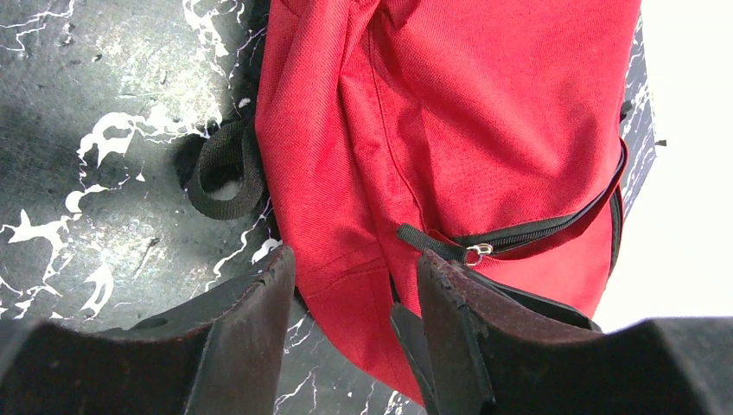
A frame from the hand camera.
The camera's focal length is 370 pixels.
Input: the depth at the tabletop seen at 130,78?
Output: approximately 16.7 centimetres
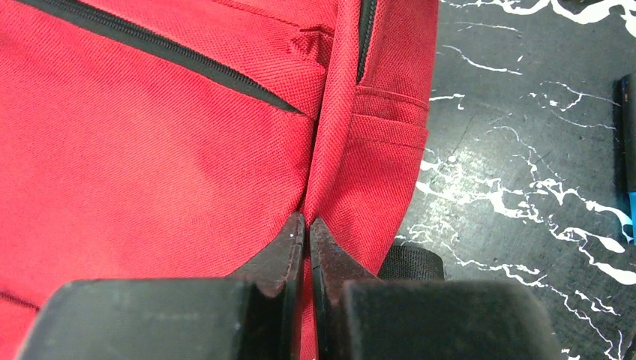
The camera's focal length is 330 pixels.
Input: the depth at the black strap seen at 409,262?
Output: approximately 20.8 centimetres
